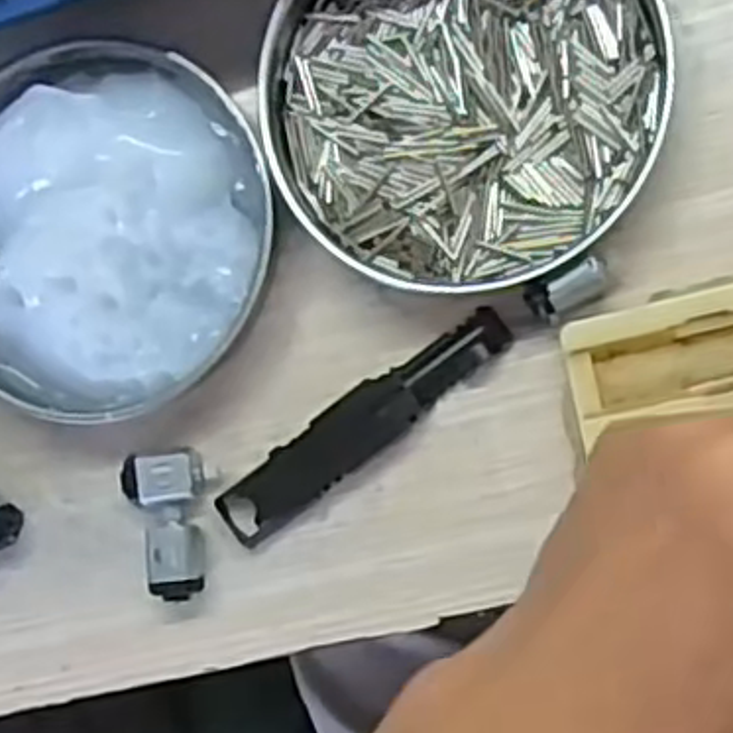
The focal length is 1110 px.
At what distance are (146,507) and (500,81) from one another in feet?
0.638

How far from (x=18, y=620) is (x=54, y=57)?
20.6 cm

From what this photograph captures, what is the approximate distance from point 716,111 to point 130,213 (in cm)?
20.3

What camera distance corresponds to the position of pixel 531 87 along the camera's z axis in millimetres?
385

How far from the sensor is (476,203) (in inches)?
15.05

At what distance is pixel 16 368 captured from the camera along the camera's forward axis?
41.9cm

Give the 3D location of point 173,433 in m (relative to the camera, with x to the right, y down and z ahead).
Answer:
(-0.070, 0.025, 0.411)

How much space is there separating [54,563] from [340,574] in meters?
0.110

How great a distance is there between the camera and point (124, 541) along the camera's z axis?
40.8cm

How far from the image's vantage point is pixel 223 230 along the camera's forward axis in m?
0.397

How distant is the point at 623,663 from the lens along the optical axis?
236 millimetres

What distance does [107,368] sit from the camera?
39.8 centimetres

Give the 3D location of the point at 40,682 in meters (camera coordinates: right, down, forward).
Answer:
(-0.121, 0.119, 0.414)

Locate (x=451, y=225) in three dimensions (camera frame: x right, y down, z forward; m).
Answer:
(0.030, -0.048, 0.383)

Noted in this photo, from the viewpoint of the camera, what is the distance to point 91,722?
779 mm

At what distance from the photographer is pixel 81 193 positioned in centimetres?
39.0

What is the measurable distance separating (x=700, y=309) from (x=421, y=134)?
113 mm

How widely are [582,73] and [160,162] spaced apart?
0.483 feet
